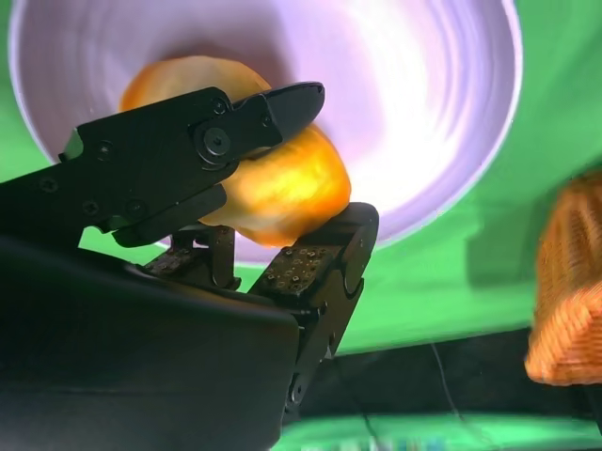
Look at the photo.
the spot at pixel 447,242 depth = 266 millimetres
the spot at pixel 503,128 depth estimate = 154 millimetres
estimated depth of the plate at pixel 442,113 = 165 millimetres
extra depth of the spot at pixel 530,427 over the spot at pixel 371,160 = 465 millimetres
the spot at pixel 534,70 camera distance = 158 millimetres
